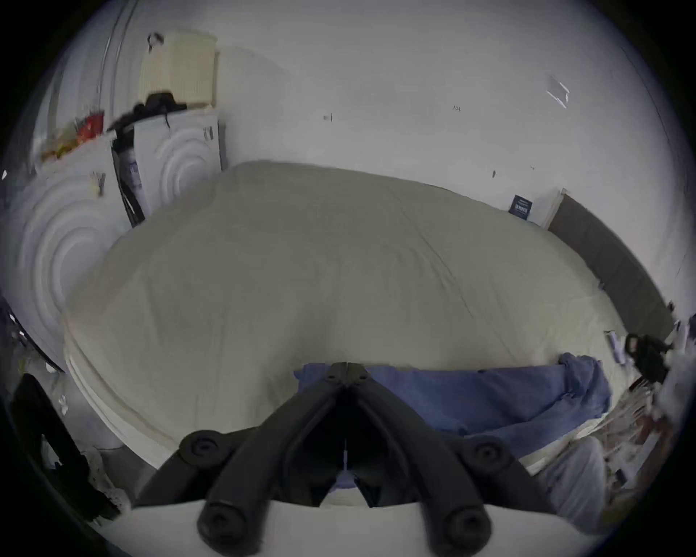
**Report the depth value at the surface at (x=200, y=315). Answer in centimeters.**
25.2 cm

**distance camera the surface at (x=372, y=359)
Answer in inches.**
9.7 in

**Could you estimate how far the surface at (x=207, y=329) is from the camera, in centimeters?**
23.9 cm

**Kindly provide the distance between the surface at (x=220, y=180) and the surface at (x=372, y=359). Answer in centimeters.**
85.4 cm

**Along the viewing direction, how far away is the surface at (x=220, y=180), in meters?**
0.669 m

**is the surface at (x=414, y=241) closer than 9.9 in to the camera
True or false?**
false

